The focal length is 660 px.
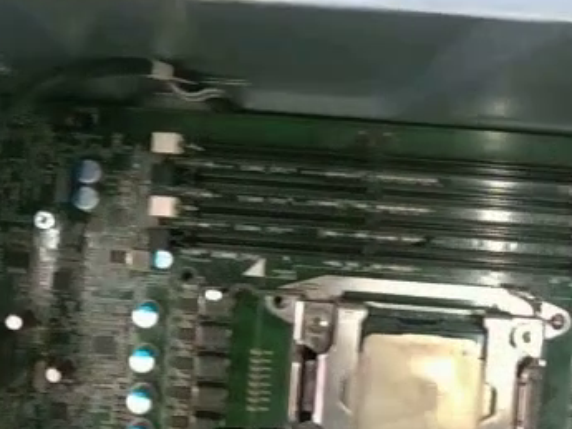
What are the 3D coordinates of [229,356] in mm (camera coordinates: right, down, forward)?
(-19, 48, 223)

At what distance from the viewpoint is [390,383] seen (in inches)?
8.73

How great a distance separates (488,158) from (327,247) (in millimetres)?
62

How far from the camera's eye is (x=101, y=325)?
0.722ft

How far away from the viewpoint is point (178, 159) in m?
0.211

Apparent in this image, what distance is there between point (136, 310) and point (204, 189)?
0.151 feet

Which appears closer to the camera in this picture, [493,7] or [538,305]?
[493,7]

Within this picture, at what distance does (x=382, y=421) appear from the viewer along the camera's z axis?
22.2 cm

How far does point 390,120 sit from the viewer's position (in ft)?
0.716

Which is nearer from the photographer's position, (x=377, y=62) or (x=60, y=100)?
(x=377, y=62)

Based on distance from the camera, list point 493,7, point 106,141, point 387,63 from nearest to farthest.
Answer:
point 493,7, point 387,63, point 106,141

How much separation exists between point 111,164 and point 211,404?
0.289 ft

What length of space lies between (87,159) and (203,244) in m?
0.049

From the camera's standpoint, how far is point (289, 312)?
0.225 metres

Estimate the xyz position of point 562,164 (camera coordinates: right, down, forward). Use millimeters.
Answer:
(92, -17, 231)

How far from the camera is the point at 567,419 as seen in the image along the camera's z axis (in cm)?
23.5

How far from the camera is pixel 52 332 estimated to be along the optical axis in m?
0.218

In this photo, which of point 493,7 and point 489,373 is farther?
point 489,373

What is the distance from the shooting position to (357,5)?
0.251 ft

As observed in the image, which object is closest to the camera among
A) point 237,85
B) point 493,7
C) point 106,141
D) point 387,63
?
point 493,7

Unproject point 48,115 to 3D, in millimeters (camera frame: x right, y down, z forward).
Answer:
(-81, -34, 217)

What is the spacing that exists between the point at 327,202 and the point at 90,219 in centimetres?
8.1
